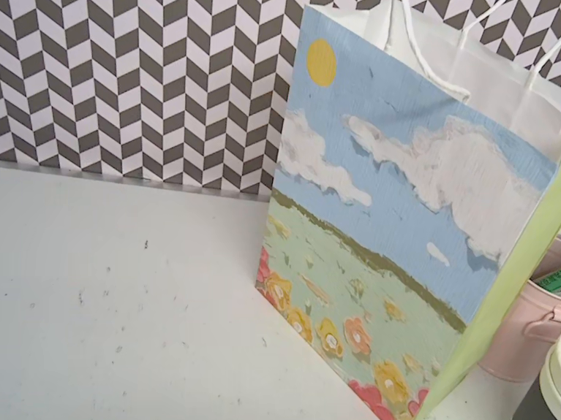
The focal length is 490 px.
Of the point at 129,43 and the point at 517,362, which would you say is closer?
the point at 517,362

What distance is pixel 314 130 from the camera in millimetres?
389

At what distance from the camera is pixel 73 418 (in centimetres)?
38.2

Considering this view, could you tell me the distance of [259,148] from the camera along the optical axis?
2.105 feet

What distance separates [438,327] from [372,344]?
76 millimetres

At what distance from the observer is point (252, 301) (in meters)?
0.509

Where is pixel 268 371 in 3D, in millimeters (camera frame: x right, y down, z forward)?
(-9, 144, 443)

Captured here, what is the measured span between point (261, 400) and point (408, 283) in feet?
0.549

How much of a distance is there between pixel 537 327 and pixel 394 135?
241 mm

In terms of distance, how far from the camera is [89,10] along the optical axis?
549 millimetres

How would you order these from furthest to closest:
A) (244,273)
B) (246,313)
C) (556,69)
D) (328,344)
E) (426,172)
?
1. (556,69)
2. (244,273)
3. (246,313)
4. (328,344)
5. (426,172)

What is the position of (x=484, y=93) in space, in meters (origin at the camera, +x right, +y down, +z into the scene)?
(0.159, -0.081, 0.379)

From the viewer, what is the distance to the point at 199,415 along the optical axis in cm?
39.9

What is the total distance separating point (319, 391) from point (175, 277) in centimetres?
18.7

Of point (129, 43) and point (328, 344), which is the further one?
point (129, 43)

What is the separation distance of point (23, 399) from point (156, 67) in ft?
1.166

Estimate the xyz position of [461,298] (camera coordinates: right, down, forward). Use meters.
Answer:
(0.124, 0.058, 0.321)

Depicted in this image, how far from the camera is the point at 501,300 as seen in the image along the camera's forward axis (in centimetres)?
34.5

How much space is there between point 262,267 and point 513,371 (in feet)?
0.898

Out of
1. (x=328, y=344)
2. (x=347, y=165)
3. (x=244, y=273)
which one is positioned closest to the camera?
(x=347, y=165)

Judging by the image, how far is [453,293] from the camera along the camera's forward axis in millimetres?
326

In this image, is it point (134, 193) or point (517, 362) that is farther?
point (134, 193)

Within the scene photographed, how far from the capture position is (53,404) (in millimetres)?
388
